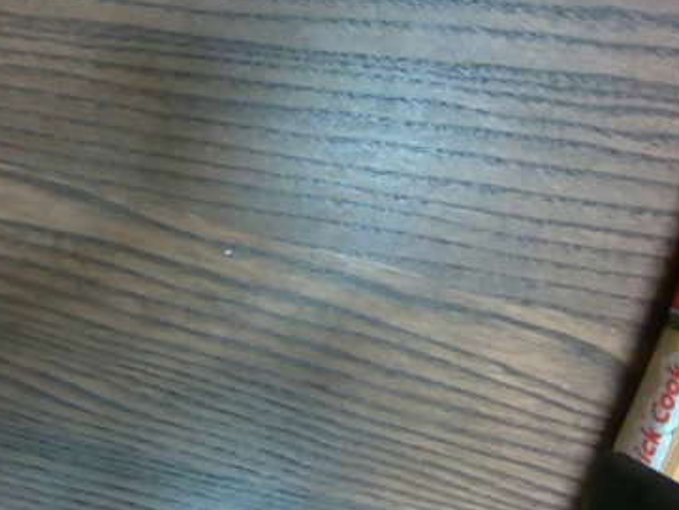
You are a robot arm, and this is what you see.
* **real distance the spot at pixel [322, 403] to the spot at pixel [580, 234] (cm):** 9
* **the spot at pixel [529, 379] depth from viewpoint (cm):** 19
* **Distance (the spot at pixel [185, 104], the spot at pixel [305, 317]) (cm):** 7
